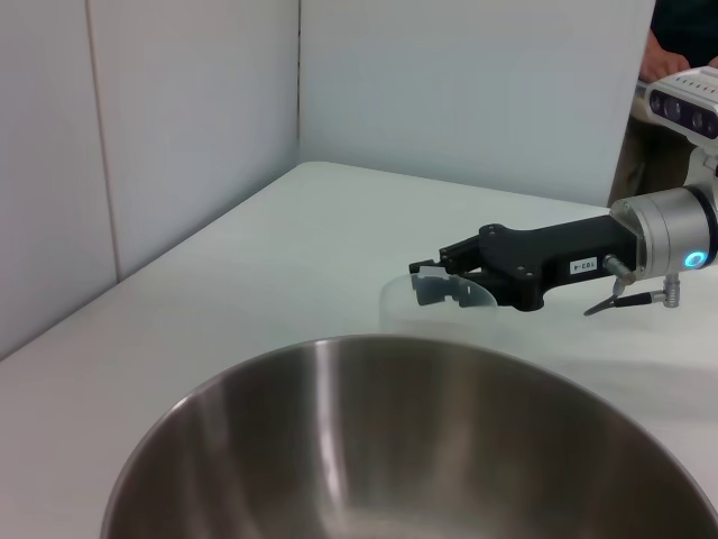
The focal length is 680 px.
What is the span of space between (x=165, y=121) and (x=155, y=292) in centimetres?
15.3

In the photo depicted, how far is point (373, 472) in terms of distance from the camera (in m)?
0.355

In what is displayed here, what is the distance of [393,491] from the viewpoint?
356mm

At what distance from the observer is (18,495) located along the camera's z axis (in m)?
0.364

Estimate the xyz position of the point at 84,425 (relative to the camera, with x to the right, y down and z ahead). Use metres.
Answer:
(-0.160, 0.092, 0.415)

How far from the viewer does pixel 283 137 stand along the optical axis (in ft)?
2.788

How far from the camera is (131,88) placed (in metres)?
0.545

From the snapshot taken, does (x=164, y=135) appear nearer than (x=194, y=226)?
Yes

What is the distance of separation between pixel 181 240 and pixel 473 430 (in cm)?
40.0

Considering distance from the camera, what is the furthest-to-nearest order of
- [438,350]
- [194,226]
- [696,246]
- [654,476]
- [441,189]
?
[441,189] > [194,226] > [696,246] > [438,350] > [654,476]

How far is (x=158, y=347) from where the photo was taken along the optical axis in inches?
19.27

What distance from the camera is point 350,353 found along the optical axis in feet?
1.133

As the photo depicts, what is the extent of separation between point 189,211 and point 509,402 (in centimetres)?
41.9

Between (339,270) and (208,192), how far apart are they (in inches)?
6.96

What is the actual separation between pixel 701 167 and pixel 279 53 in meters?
0.509

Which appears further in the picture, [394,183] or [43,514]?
[394,183]

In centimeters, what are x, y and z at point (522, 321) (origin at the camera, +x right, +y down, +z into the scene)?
(13.6, 3.9, 54.5)

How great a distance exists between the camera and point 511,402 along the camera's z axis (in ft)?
1.115

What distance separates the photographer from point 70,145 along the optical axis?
1.612 ft

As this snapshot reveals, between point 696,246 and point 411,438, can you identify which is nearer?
point 411,438

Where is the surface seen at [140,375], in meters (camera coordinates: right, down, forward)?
(-0.141, 0.069, 0.460)

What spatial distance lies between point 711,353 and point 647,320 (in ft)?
0.176

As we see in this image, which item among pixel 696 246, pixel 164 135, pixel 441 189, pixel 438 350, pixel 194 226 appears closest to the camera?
pixel 438 350
